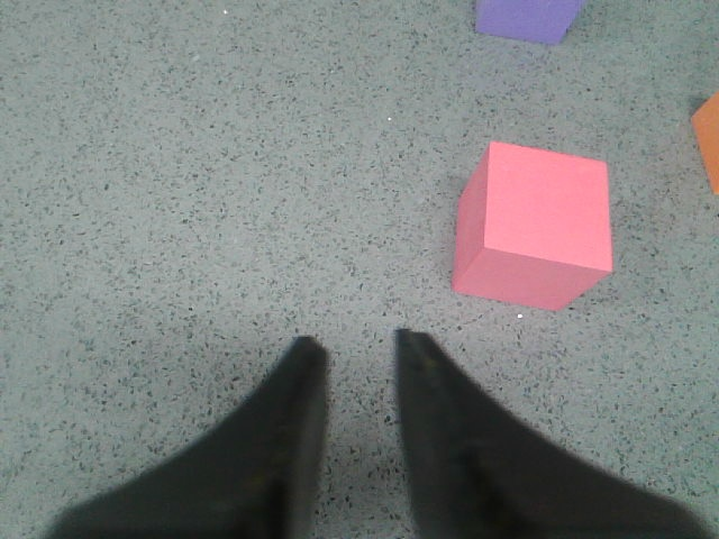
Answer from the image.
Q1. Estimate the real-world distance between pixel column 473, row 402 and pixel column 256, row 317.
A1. approximately 210 mm

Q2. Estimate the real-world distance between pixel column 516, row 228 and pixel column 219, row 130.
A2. approximately 185 mm

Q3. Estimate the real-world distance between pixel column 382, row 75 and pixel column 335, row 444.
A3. approximately 232 mm

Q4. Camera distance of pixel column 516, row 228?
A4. approximately 256 mm

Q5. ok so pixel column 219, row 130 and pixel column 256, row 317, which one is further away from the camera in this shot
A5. pixel column 219, row 130

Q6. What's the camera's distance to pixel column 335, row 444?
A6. approximately 264 mm

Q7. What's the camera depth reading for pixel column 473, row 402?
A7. approximately 89 mm

